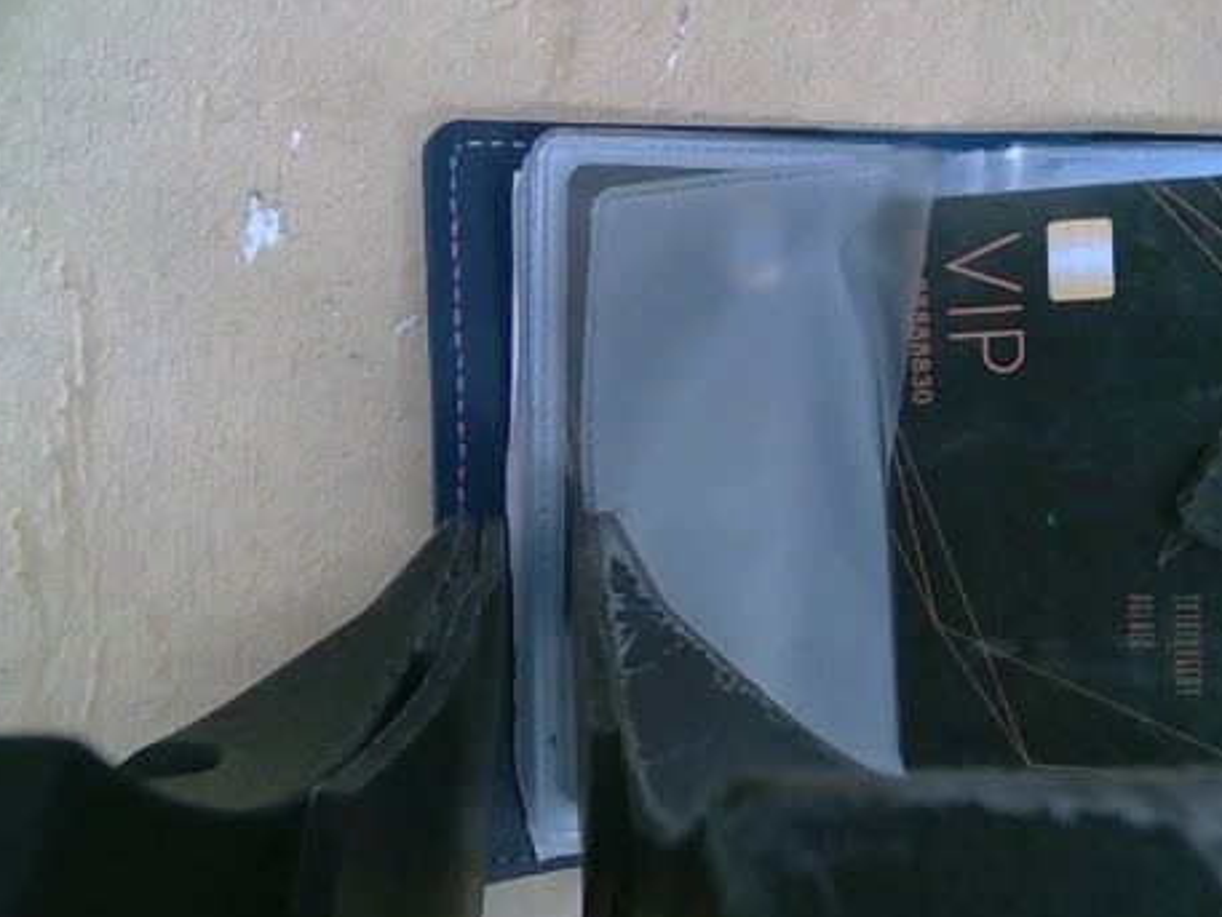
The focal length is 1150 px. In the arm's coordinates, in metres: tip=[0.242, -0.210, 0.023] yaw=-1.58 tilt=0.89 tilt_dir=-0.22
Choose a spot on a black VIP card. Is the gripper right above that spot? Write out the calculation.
Black VIP card: at (1100, 338)
Going straight down, the gripper lands at: (515, 530)
Error right in the image ≈ 0.084 m
Error up in the image ≈ 0.028 m
Image right, in the arm's axes = (cos(yaw), sin(yaw)) = (cos(-1.58), sin(-1.58)) = (-0.009, -1.000)
Image up, in the arm's axes = (-sin(yaw), cos(yaw)) = (1.000, -0.009)
Move = error right × image right + error up × image up = 0.084 × (-0.009, -1.000) + 0.028 × (1.000, -0.009) = (0.027, -0.084) m
Goal = tip + move = (0.242, -0.210) + (0.027, -0.084) = (0.269, -0.294) m
Length of the move = √(0.027² + (-0.084)²) = 0.088 m
Lined up (within 0.02 m)? 0.088 ≥ 0.02, so no
